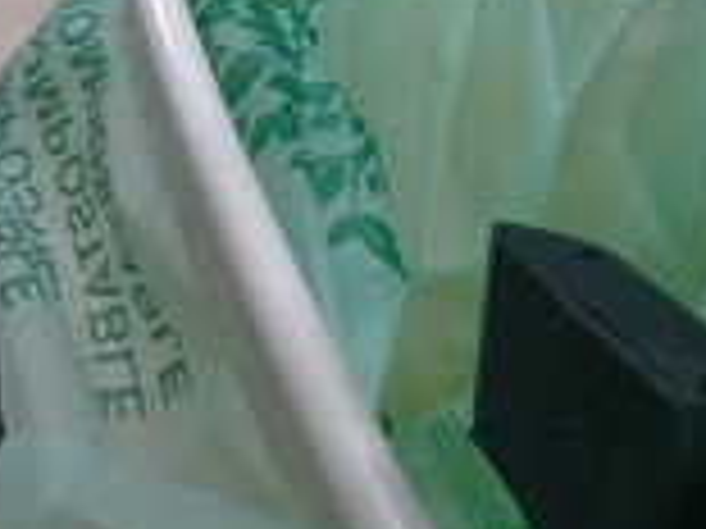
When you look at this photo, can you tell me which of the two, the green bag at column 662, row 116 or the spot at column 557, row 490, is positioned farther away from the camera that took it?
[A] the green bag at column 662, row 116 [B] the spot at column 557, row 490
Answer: A
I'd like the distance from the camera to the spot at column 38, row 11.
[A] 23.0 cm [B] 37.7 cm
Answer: B
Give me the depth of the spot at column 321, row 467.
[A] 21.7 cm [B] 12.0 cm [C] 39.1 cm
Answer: B
